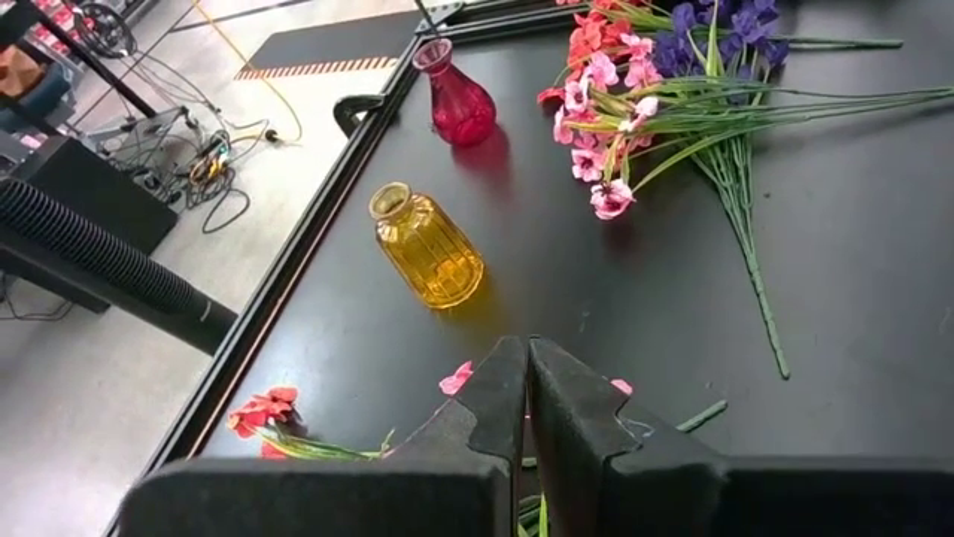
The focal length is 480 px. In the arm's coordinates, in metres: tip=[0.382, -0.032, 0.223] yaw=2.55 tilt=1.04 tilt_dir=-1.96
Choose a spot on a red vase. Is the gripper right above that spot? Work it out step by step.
Red vase: at (462, 103)
Going straight down, the gripper lands at: (630, 531)
Gap right in the image ~ -0.089 m
Gap up in the image ~ 0.384 m
Image right, in the arm's axes = (cos(yaw), sin(yaw)) = (cos(2.55), sin(2.55)) = (-0.830, 0.558)
Image up, in the arm's axes = (-sin(yaw), cos(yaw)) = (-0.558, -0.830)
Move = gap right * image right + gap up * image up = -0.089 * (-0.830, 0.558) + 0.384 * (-0.558, -0.830) = (-0.140, -0.368) m
New position = tip + move = (0.382, -0.032) + (-0.140, -0.368) = (0.242, -0.400) m
Length of the move = sqrt((-0.140)**2 + (-0.368)**2) = 0.394 m
Lined up (within 0.02 m)? 0.394 >= 0.02, so no
